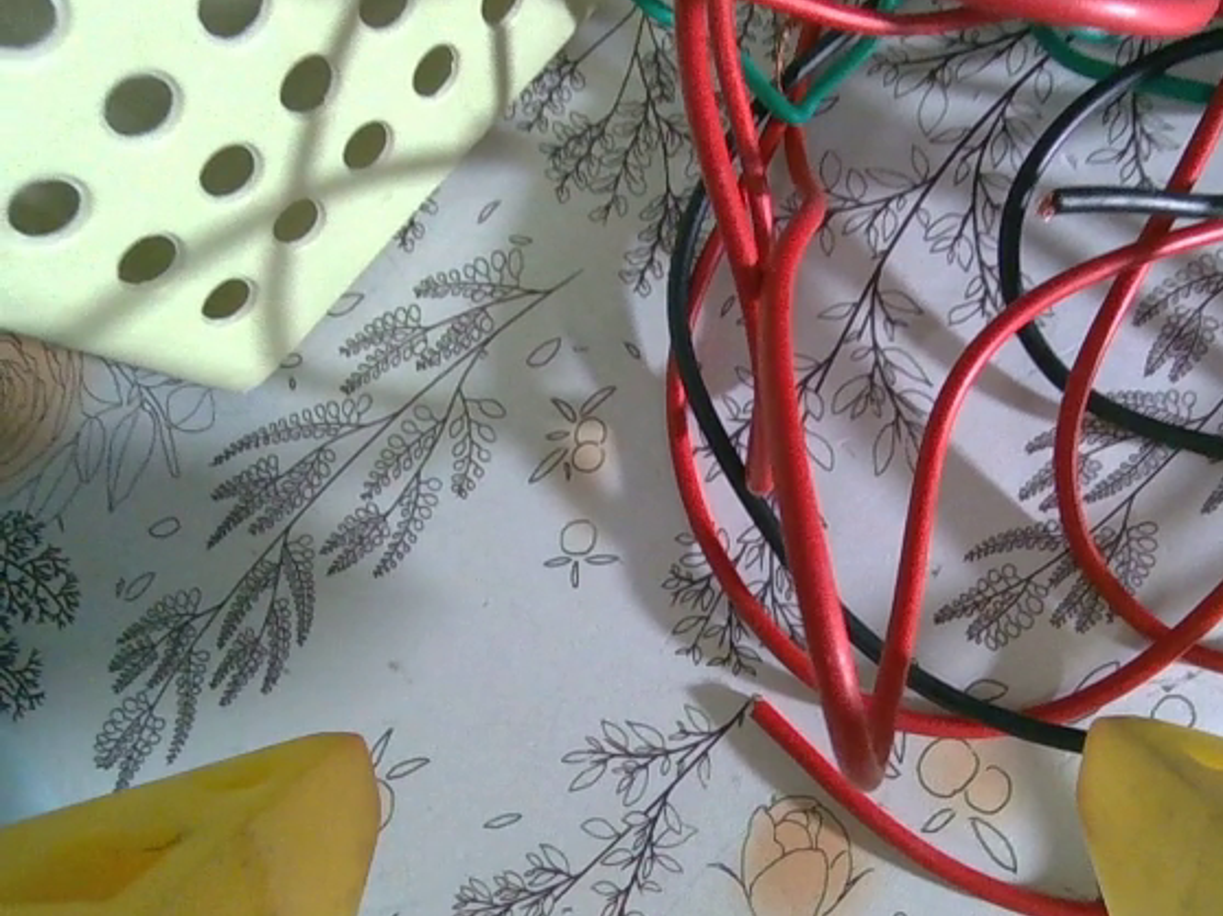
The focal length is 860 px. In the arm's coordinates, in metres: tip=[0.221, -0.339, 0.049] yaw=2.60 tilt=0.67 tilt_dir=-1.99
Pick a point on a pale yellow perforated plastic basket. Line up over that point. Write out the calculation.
Pale yellow perforated plastic basket: pixel (235, 104)
Going straight down, the gripper lands at: (745, 736)
Gap right in the image ~ -0.055 m
Gap up in the image ~ 0.076 m
Image right, in the arm's axes = (cos(yaw), sin(yaw)) = (cos(2.60), sin(2.60)) = (-0.857, 0.516)
Image up, in the arm's axes = (-sin(yaw), cos(yaw)) = (-0.516, -0.857)
Move = gap right * image right + gap up * image up = -0.055 * (-0.857, 0.516) + 0.076 * (-0.516, -0.857) = (0.008, -0.094) m
Target = tip + move = (0.221, -0.339) + (0.008, -0.094) = (0.229, -0.433) m
Distance to move = sqrt(0.008**2 + (-0.094)**2) = 0.094 m
Lined up to begin with (within 0.02 m)? 0.094 >= 0.02, so no
